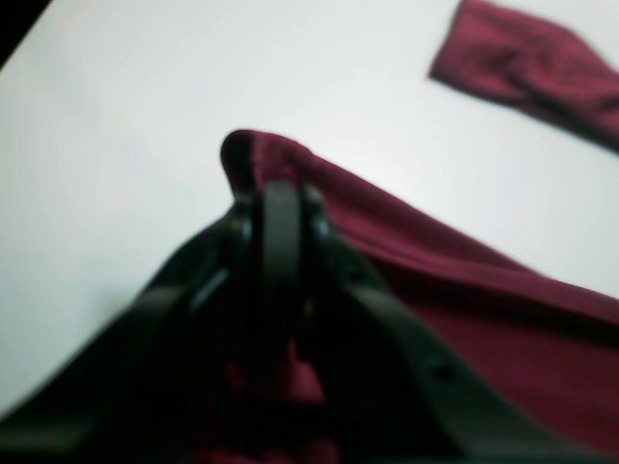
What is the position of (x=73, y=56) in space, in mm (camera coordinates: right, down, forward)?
(-138, -103, 234)

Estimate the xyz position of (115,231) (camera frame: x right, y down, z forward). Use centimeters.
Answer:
(-9.2, 0.0, 19.2)

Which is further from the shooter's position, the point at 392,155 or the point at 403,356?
the point at 392,155

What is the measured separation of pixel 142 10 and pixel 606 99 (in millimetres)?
306

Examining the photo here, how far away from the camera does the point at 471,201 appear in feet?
0.79

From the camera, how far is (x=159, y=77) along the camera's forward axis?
23.9 cm

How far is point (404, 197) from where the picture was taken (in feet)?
0.75

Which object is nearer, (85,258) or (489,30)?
(85,258)

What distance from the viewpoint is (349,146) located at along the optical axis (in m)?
0.24

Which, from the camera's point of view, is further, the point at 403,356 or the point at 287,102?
the point at 287,102

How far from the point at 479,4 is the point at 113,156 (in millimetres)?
275

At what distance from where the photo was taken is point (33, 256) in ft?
0.59

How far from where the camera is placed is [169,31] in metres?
0.26

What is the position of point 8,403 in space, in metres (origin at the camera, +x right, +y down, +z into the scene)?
(-0.118, 0.067, 0.152)

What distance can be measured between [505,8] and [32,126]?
325 millimetres

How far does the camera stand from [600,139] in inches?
11.14

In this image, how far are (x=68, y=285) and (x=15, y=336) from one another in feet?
0.10

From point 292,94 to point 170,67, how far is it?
74 millimetres

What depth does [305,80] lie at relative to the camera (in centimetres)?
25.8

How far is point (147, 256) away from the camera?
190 mm

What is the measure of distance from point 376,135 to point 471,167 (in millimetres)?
57

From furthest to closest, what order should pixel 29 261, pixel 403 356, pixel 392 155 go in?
pixel 392 155 → pixel 29 261 → pixel 403 356

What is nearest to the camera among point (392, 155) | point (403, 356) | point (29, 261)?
point (403, 356)
